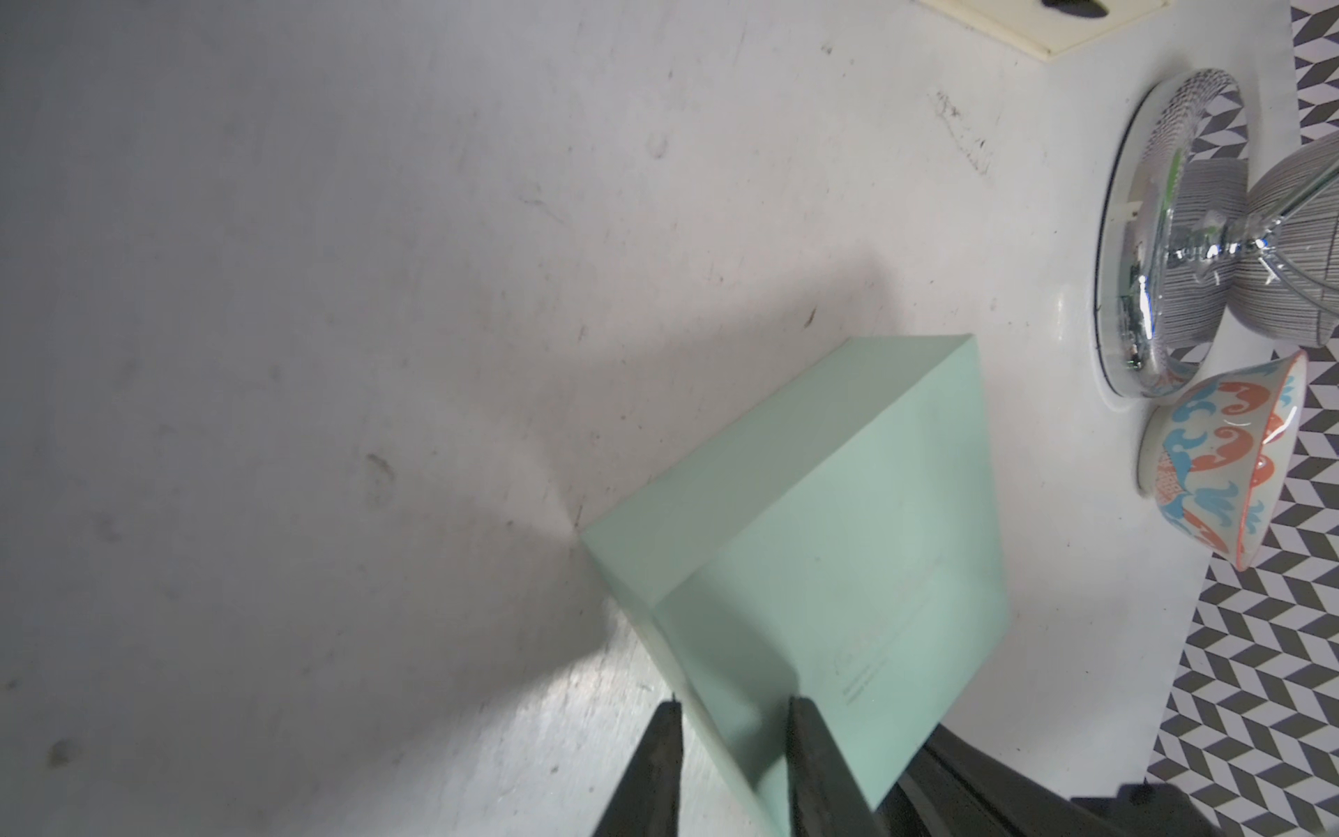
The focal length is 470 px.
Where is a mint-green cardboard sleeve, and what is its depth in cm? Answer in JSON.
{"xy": [802, 568], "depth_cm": 9.2}
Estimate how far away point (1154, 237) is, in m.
0.214
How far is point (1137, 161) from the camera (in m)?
0.220
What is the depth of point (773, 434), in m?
0.107
